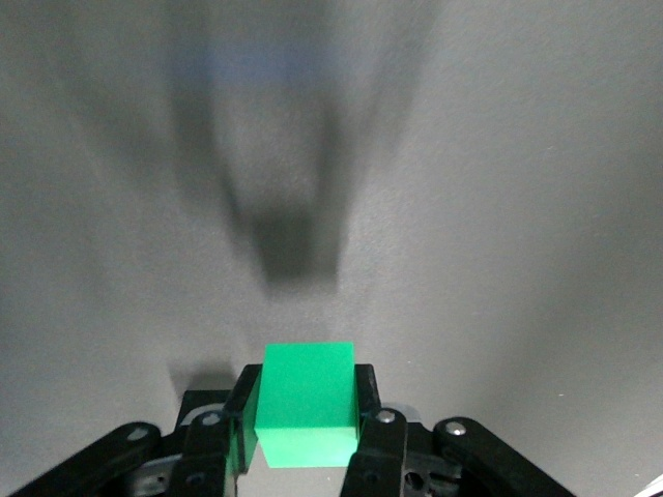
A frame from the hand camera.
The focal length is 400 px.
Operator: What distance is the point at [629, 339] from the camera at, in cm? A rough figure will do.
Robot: 23
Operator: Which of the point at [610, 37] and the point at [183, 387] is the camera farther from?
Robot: point at [183, 387]
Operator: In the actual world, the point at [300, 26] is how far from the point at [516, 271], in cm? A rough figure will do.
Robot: 14
